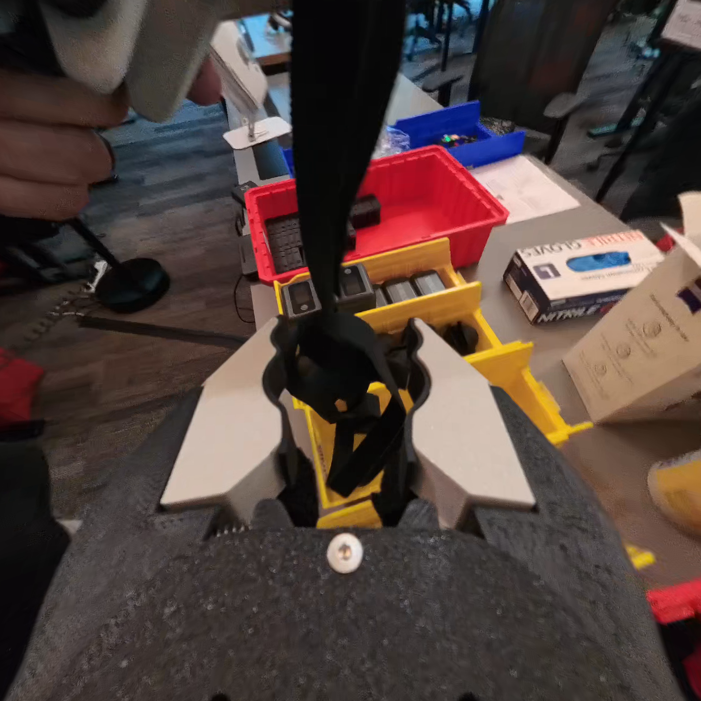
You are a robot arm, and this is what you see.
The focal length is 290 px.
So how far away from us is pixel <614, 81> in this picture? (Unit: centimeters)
277.9
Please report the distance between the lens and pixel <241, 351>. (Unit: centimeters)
10.7
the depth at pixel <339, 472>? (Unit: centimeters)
17.5
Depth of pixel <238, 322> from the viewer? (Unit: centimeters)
155.0
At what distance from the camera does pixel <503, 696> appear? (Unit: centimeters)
3.6
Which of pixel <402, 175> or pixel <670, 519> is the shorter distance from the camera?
pixel <670, 519>
